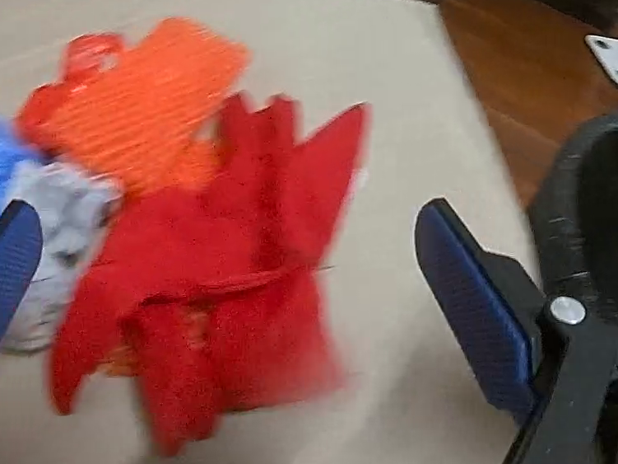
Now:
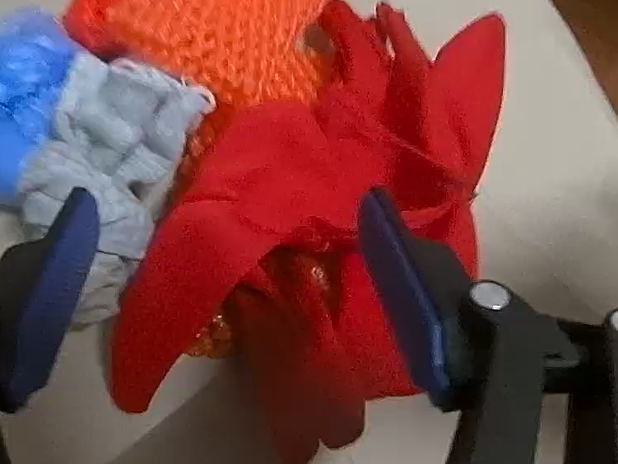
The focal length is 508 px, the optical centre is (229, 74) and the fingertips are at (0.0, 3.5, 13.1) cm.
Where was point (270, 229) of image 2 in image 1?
[151, 286]
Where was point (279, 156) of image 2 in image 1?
[162, 232]
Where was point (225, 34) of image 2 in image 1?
[132, 137]
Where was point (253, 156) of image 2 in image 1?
[141, 233]
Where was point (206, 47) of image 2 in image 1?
[116, 149]
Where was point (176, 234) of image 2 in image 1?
[85, 288]
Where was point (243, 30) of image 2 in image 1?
[148, 132]
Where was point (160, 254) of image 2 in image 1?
[76, 302]
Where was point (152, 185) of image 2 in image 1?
[76, 254]
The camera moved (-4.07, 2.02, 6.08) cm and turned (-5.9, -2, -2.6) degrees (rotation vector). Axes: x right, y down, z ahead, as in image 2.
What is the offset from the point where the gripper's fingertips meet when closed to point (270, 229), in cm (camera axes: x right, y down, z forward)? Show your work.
Match in image 1: (151, 286)
Lens distortion: too large to triangulate
Depth by eye ≈ 13.5 cm
Right of the camera ≈ 1.1 cm
Down from the camera ≈ 4.3 cm
Offset = (right, down, depth) - fingertips = (1.1, 4.3, 13.5) - (0.0, 3.5, 13.1) = (1.1, 0.8, 0.4) cm
Between the fingers? yes
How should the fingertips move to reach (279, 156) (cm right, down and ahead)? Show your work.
Match in image 1: (162, 232)
Lens distortion: small
With the camera's turn undone = (162, 232) rotated by (5.9, 2, 2.6) degrees = (176, 173)
Shift in x = 176 - 279 = -103 px
Pixels from centre = 176 - 229 = -53 px
Depth = (focal length * move right - pixels from centre * move ahead) / shift = (508 * (-4.07) - (-53) * 6.08) / (-103) = (-2067.56 - (-322.24)) / (-103) = -1745.32 / (-103) = 16.9 cm
Right of the camera = (x - centre x) * depth / focal length = (279 - 229) * 16.9 / 508 = 1.7 cm
Down from the camera = (y - centre y) * depth / focal length = (156 - 74) * 16.9 / 508 = 2.7 cm
Offset = (right, down, depth) - fingertips = (1.7, 2.7, 16.9) - (0.0, 3.5, 13.1) = (1.7, -0.8, 3.8) cm
Between the fingers? no
